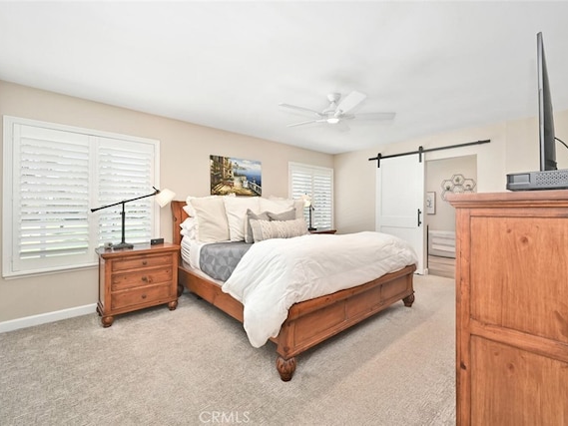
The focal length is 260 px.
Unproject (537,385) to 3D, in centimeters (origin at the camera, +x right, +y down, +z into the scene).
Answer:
(76, 52, 75)

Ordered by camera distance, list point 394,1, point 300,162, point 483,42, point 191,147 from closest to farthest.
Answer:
point 394,1
point 483,42
point 191,147
point 300,162

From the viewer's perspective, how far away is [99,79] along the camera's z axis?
8.66ft

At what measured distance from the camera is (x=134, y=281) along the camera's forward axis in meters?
2.93

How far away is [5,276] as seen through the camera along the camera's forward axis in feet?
8.78

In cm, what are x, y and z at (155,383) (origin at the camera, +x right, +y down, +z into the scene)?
(-90, 120, 187)

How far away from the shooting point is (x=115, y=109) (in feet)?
10.8

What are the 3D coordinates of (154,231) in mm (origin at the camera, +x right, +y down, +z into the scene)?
(-1729, 256, 3587)

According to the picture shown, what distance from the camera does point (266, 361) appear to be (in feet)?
6.87

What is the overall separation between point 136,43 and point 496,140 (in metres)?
4.64

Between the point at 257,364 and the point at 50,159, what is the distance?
297cm

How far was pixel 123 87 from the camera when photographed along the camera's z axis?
280 centimetres

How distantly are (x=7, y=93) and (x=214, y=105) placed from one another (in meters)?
1.96

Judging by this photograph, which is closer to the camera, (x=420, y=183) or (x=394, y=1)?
(x=394, y=1)

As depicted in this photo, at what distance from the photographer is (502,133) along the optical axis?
3.71 m

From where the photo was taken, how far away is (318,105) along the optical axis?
3143 millimetres

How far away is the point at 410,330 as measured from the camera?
2.58 meters

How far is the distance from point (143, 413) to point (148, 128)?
316cm

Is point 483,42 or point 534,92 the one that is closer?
point 483,42

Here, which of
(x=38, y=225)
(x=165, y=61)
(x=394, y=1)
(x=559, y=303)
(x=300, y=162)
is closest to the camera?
(x=559, y=303)

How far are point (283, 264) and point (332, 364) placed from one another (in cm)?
89

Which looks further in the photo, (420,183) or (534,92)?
(420,183)

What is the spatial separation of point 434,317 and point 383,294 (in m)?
0.66
